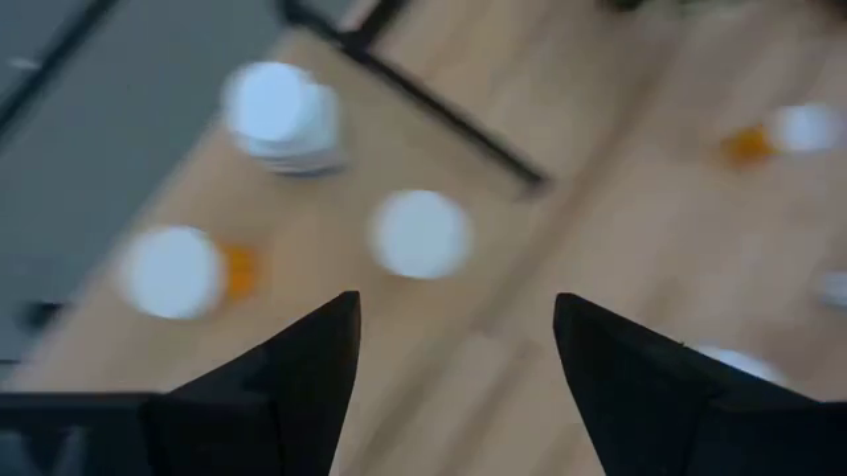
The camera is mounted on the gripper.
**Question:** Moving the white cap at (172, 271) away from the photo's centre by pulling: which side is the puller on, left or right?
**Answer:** left

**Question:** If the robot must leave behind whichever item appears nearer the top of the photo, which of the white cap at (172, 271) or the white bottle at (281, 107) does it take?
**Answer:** the white cap

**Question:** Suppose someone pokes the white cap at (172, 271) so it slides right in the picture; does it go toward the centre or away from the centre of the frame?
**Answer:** toward the centre

